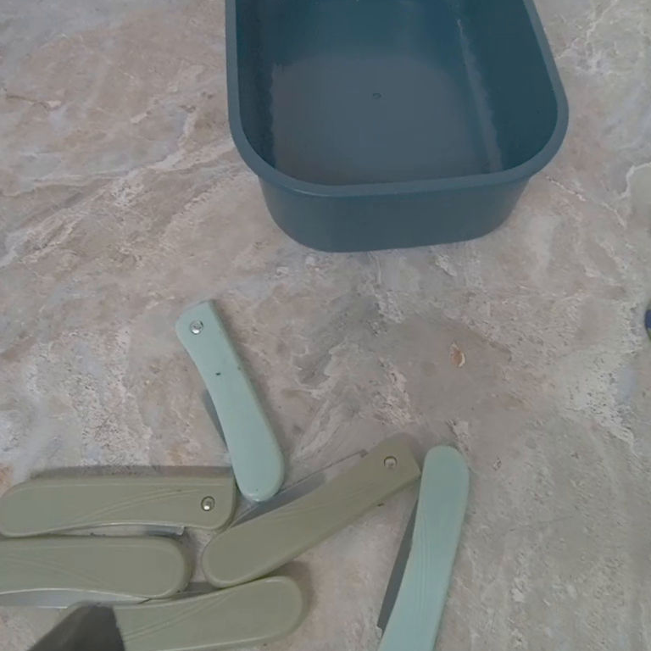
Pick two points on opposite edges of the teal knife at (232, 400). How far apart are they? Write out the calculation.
Real span ≈ 9.8 cm
Endpoints: (195, 305), (271, 496)
Span in the image = √((271 − 195)² + (496 − 305)²) = 206 px
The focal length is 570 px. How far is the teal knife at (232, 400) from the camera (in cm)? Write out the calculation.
Depth = focal length × real span / span in the image = 570 × 9.8 / 206 = 27.1 cm
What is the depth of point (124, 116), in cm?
35.6
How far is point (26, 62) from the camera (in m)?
0.374
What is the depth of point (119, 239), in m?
0.316
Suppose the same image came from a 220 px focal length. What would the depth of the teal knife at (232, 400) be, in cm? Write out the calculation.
Depth = focal length × real span / span in the image = 220 × 9.8 / 206 = 10.5 cm
